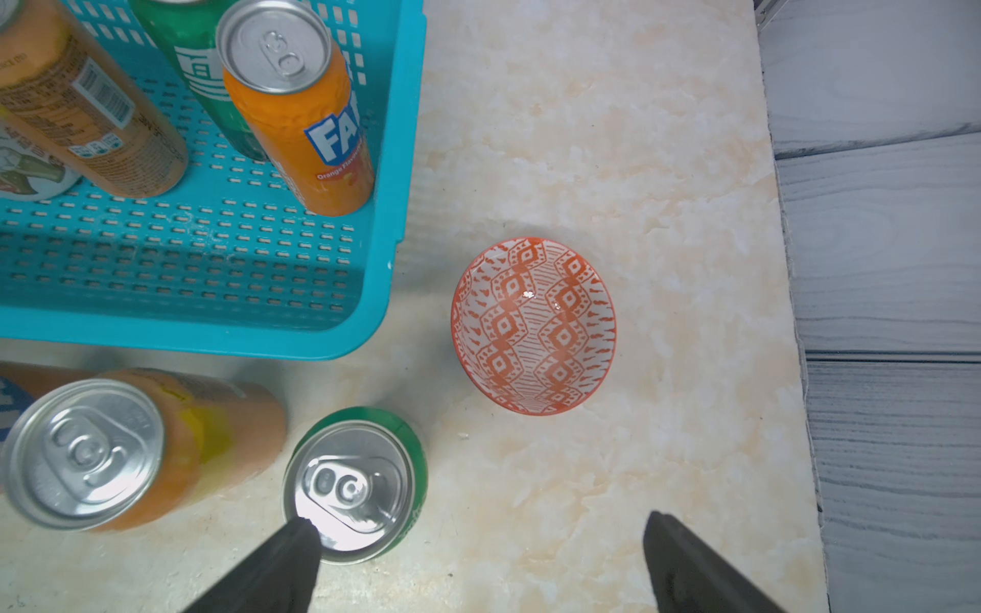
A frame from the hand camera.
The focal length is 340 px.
Should someone behind the camera, looking the same way, grab the turquoise basket at (209,269) with their left or right hand if they want to reach across their body?
Right
Want the turquoise basket at (209,269) farther from the image centre? Push it from which side, left or right?
Right
